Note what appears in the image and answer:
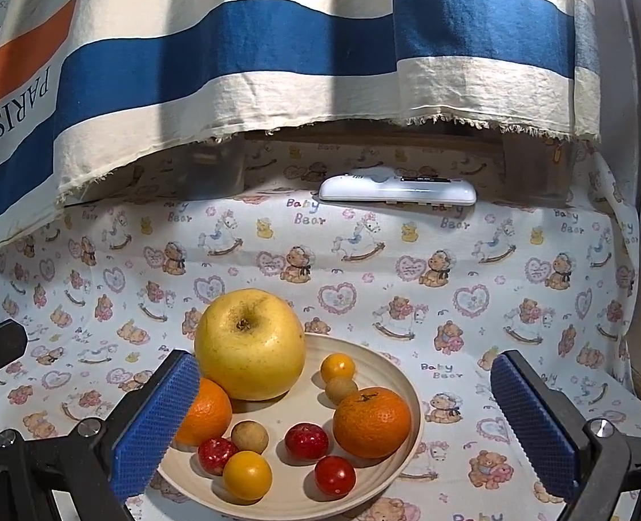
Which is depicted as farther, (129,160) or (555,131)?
(129,160)

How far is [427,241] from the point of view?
30.8 centimetres

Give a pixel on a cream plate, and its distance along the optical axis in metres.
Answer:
(294, 497), 0.172 metres

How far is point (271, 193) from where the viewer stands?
1.187ft

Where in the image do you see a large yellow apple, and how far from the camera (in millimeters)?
[250,344], 230 millimeters

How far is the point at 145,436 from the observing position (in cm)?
7.1

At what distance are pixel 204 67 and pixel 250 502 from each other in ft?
1.018

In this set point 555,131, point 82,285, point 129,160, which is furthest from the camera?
point 82,285

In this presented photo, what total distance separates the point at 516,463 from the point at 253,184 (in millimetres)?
383

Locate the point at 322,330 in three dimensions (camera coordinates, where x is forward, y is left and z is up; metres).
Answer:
(0.344, -0.001, -0.069)

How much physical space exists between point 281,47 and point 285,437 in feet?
0.927

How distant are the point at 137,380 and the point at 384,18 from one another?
16.53 inches

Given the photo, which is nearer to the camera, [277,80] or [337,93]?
[277,80]

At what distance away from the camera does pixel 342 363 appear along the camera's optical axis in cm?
27.3

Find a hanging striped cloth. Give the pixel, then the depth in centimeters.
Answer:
(256, 36), 22.5 centimeters

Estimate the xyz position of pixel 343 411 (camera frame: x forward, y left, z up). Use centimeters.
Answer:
(20.4, -1.3, -9.4)

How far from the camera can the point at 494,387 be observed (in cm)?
9.7

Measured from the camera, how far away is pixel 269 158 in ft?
1.398

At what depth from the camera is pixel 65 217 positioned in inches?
13.82

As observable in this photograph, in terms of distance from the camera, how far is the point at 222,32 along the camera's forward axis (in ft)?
0.729

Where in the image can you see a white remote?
(399, 193)
